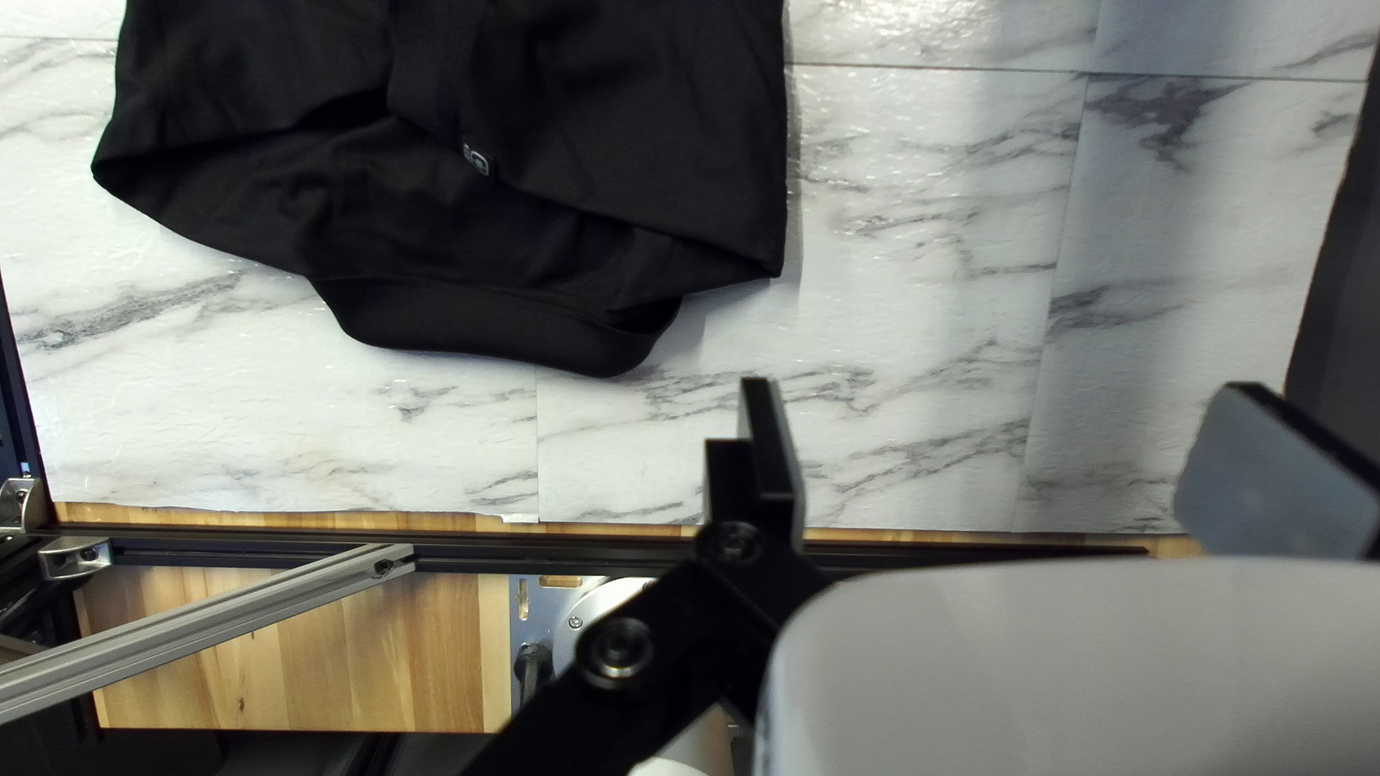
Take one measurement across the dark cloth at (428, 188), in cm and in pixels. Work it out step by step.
Physical span ≈ 35.9 cm
Edges: (106, 188), (784, 188)
Apparent span = 784 - 106 = 678 px
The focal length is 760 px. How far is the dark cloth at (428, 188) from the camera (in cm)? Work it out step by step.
Distance from the camera = focal length × physical span / apparent span = 760 × 35.9 / 678 = 40.2 cm
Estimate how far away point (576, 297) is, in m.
0.427
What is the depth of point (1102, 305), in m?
0.451
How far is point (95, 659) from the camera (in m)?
0.364
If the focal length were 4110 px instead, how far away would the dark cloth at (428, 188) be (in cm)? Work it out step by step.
Distance from the camera = focal length × physical span / apparent span = 4110 × 35.9 / 678 = 217.6 cm
